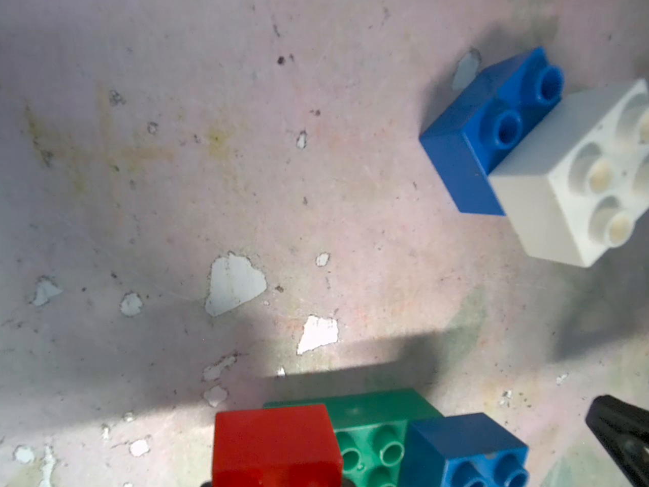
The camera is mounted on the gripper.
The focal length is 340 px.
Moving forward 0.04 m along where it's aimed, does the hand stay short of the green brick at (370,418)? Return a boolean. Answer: False
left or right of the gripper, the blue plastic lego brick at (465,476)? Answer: right
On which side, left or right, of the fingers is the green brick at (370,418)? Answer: right
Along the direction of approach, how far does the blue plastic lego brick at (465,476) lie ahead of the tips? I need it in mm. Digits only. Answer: 6
